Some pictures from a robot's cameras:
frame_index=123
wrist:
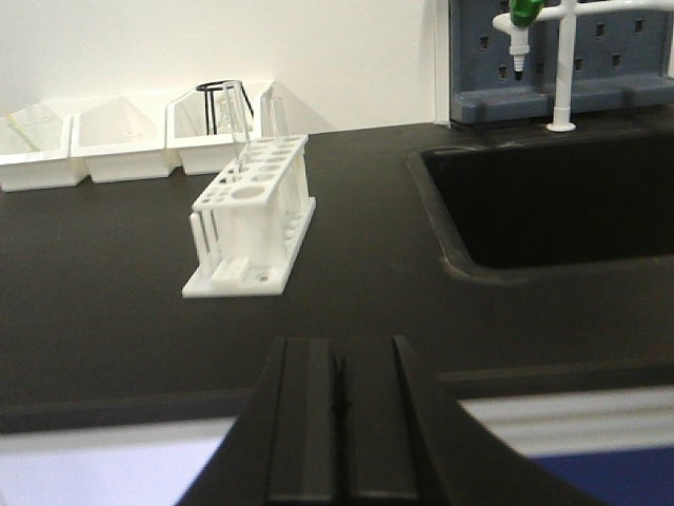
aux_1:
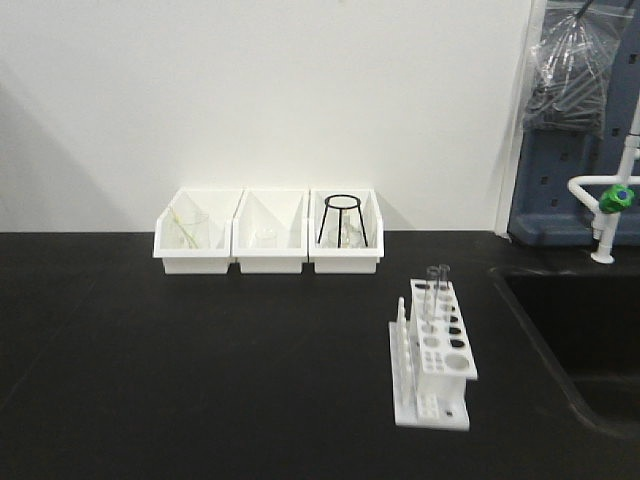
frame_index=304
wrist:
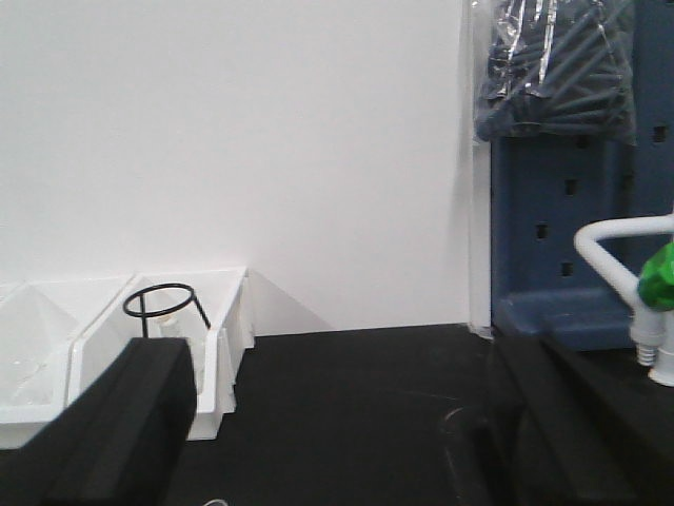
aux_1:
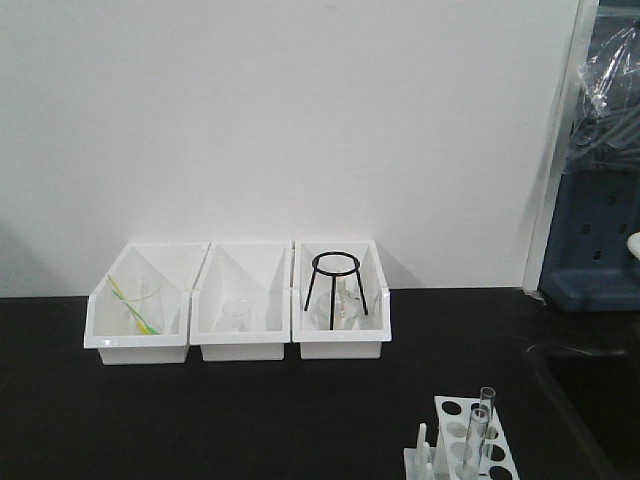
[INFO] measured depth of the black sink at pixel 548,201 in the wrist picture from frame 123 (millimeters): 872
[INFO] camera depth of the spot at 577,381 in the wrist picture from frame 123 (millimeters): 366
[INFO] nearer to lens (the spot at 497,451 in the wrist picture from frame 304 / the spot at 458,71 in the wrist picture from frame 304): spot at 497,451 in the wrist picture from frame 304
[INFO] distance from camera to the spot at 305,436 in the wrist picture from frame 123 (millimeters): 85
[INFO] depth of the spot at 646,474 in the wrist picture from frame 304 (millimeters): 69
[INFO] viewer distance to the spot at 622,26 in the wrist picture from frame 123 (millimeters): 943
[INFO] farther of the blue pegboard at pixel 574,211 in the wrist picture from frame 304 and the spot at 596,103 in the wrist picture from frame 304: blue pegboard at pixel 574,211 in the wrist picture from frame 304
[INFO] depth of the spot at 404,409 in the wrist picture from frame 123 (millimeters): 94
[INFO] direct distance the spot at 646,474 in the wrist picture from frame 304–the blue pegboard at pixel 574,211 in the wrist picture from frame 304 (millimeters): 654
